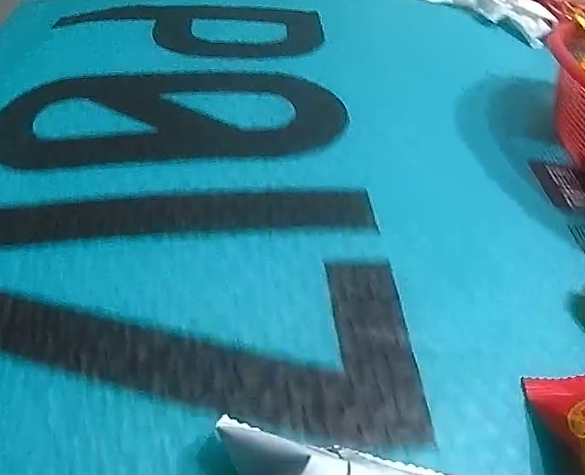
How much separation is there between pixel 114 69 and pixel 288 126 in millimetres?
109

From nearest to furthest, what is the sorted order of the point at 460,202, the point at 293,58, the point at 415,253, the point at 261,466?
1. the point at 261,466
2. the point at 415,253
3. the point at 460,202
4. the point at 293,58

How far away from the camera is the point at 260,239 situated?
190 millimetres

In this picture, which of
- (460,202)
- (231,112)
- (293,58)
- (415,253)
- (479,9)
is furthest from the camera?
(479,9)

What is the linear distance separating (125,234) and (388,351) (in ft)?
0.329

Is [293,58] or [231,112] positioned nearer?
[231,112]

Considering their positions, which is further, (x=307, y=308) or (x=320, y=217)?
(x=320, y=217)

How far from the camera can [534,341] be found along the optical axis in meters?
0.169

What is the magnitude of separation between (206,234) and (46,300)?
6.0cm

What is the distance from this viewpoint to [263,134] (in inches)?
9.36

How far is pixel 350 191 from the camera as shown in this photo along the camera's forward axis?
215 millimetres

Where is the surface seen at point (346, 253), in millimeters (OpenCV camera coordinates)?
(19, 6, 189)

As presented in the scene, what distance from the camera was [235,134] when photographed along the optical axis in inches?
9.29

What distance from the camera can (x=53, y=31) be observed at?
1.035 ft

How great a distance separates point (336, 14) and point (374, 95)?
0.116 m

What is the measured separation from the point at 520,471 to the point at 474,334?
0.161ft

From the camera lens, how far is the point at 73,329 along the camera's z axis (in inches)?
6.15

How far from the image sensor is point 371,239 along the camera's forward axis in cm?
19.5

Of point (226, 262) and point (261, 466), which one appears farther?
point (226, 262)

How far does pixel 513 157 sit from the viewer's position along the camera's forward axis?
0.253m

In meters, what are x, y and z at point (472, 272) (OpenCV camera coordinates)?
(0.065, 0.011, 0.189)

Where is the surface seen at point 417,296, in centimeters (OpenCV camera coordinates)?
(4.2, 1.9, 17.8)

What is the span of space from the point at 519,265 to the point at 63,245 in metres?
0.169
